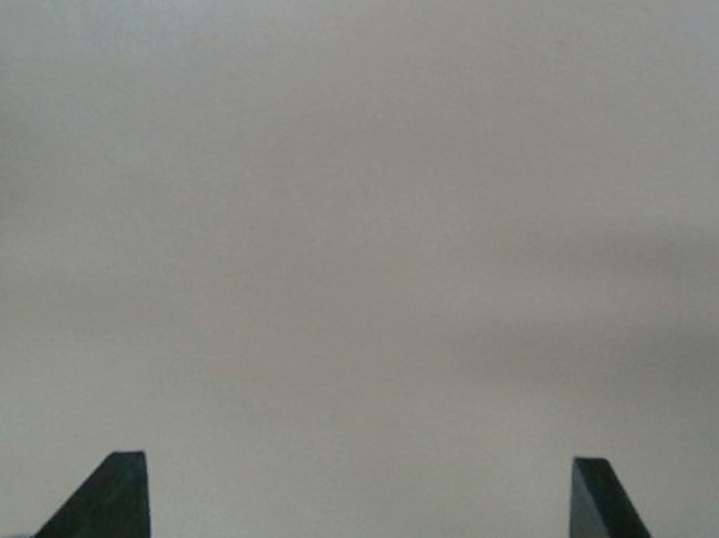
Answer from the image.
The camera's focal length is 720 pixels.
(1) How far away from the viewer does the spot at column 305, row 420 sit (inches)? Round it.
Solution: It's roughly 24 inches from the lens.
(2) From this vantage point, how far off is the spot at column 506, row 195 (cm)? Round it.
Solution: 53 centimeters, roughly.
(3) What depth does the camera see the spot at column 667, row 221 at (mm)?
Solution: Depth: 521 millimeters.
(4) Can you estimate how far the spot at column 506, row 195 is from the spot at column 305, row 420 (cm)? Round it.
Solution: The distance is about 25 centimeters.
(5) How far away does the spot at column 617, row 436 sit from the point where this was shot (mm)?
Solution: 581 millimeters or so.
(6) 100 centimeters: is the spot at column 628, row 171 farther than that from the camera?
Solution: nope
